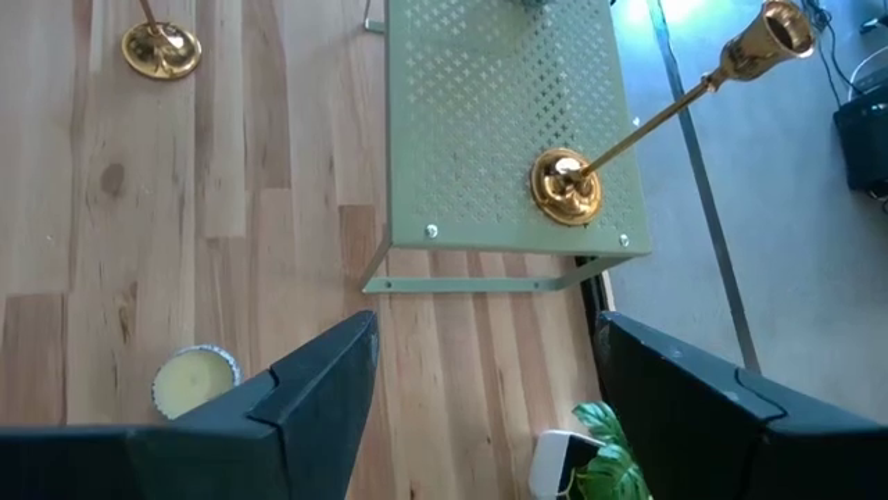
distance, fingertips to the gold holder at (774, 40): 19.8 cm
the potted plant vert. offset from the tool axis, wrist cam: Down by 26.7 cm
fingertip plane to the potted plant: 21.2 cm
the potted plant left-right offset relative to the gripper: Right by 8.7 cm
